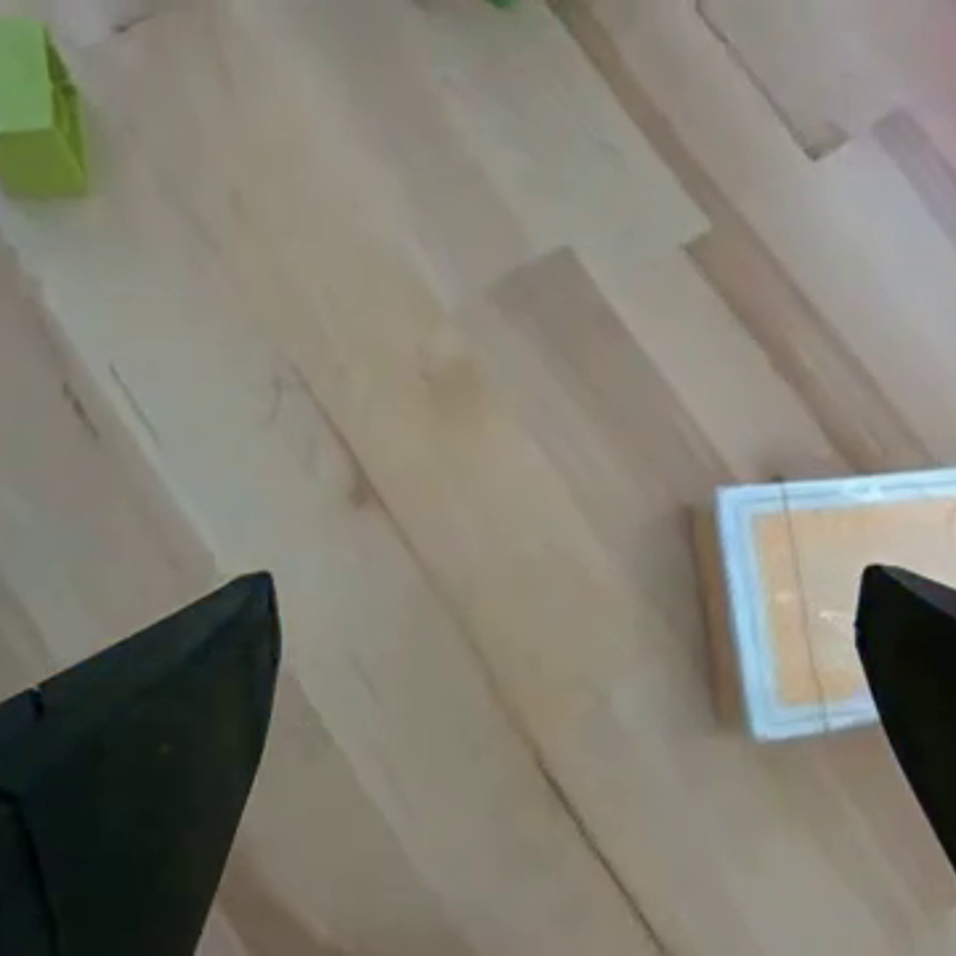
- hand lateral shift for the white-and-orange card pack at [811, 601]: 6.9 cm right
- camera-to-white-and-orange card pack at [811, 601] distance: 23.1 cm
